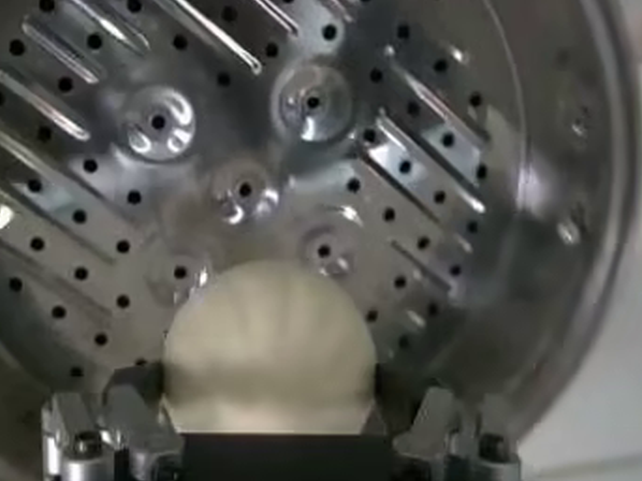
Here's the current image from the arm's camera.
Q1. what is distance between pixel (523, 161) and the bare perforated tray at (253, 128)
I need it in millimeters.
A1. 131 millimeters

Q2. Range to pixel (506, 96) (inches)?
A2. 11.8 inches

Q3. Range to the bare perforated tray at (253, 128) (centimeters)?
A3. 28.0 centimeters

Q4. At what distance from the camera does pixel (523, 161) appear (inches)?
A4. 12.2 inches

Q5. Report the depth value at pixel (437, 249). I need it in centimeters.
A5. 31.7 centimeters

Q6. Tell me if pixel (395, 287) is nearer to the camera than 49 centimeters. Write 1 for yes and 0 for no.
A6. 1

